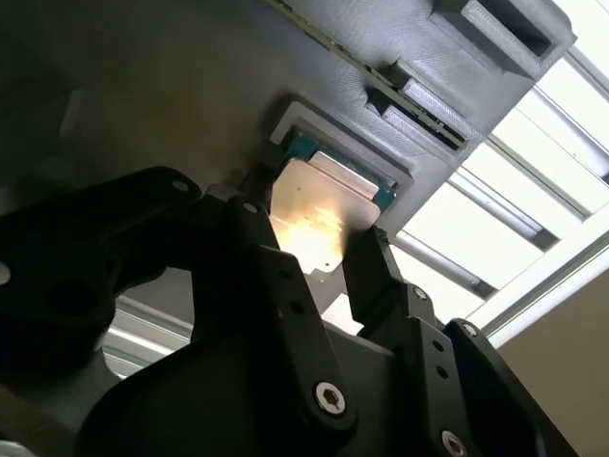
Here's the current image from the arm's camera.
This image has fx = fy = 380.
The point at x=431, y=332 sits 98 millimeters from the camera.
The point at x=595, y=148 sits 166 millimeters from the camera.
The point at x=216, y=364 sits 68 millimeters from the camera.
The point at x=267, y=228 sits 114 millimeters from the camera.
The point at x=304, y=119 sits 139 millimeters from the camera.
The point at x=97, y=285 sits 66 millimeters from the camera.
